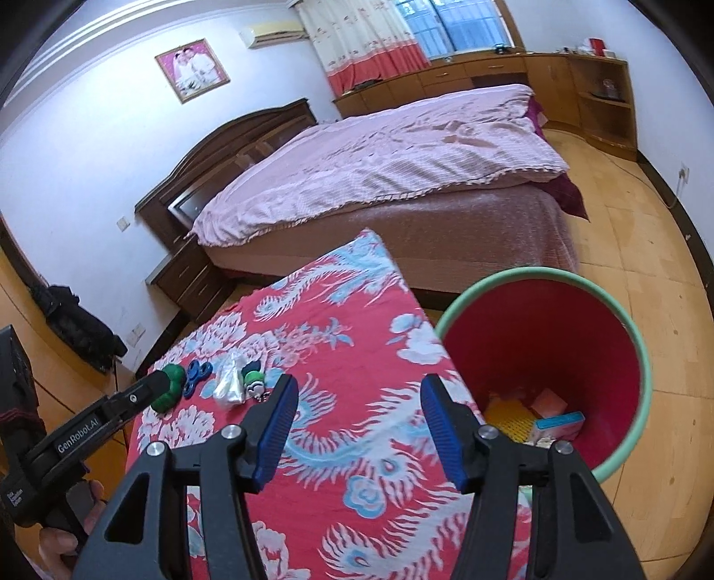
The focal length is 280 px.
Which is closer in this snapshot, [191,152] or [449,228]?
[449,228]

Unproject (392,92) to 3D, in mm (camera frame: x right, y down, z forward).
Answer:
(378, -2388, 2290)

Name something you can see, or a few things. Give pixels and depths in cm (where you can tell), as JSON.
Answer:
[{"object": "wrapper", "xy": [229, 381], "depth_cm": 29.5}, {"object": "bin", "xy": [642, 357]}, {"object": "spinner", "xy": [196, 377], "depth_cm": 36.4}, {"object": "keychain toy", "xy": [254, 381], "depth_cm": 28.7}]

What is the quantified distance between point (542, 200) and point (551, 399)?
436 mm

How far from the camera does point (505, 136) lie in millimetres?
526

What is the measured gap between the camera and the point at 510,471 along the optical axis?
0.057 metres

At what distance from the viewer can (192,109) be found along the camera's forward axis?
151.8cm

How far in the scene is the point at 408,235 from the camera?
727 millimetres

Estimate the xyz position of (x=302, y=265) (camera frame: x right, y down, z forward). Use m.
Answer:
(-0.235, -0.191, 1.138)

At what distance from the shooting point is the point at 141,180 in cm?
138.4

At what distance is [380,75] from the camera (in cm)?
223.3

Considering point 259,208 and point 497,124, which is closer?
point 497,124

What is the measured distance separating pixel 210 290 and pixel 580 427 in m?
1.980

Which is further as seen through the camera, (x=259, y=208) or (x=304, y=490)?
(x=259, y=208)

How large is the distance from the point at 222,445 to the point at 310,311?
0.290 metres

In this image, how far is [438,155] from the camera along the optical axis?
2.059 ft

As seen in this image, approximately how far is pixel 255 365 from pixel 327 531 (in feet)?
0.670

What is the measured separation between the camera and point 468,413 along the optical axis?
8.7 centimetres
